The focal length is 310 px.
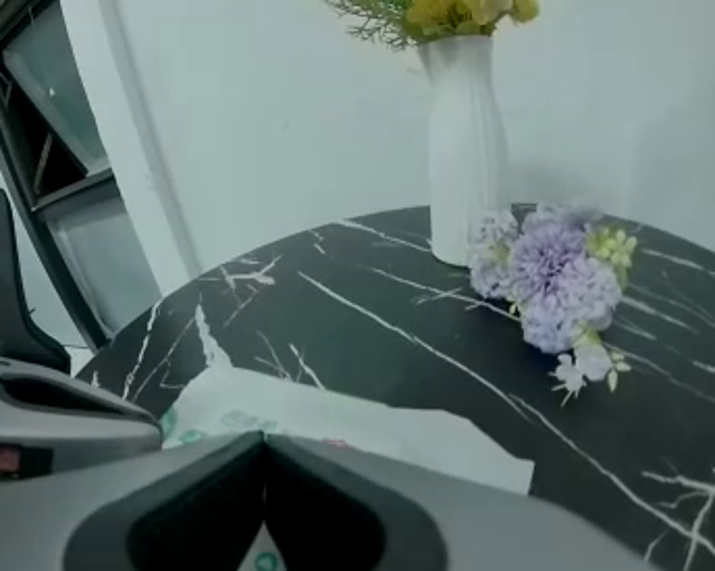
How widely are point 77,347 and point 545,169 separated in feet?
6.60

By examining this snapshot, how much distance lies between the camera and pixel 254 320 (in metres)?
0.32

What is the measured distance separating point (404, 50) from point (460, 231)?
0.36 meters

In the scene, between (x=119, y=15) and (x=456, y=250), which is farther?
(x=119, y=15)

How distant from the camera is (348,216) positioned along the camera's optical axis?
0.63 m

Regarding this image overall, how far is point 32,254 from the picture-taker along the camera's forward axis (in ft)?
3.07

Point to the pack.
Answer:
(350, 426)

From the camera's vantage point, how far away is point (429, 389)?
0.731 feet

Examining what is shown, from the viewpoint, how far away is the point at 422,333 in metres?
0.28

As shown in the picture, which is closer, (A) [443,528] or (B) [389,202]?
(A) [443,528]

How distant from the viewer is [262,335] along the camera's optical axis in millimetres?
299

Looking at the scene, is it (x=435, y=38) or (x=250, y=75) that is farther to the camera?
(x=250, y=75)

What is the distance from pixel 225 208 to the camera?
0.63 meters

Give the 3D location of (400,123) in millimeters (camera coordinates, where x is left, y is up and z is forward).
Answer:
(-85, 286, 537)

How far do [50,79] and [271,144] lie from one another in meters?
1.26

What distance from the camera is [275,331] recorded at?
0.30 metres

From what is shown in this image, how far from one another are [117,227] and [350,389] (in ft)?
4.12

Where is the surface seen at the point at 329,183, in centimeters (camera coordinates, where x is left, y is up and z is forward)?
(5.0, 19.8, 59.4)
